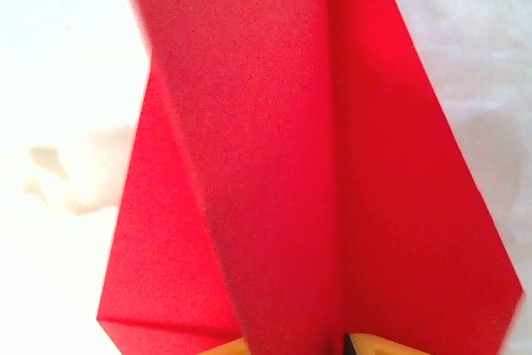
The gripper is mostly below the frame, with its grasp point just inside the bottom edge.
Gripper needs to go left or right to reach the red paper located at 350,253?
right
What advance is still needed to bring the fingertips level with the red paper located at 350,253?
1.8cm
